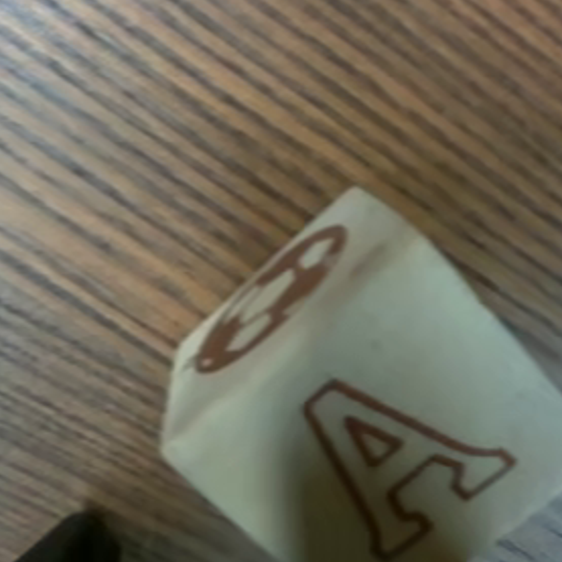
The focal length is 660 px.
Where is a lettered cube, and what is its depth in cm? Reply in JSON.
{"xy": [372, 431], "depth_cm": 5.8}
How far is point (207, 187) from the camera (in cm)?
8.3
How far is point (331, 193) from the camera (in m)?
0.083
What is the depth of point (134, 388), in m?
0.091
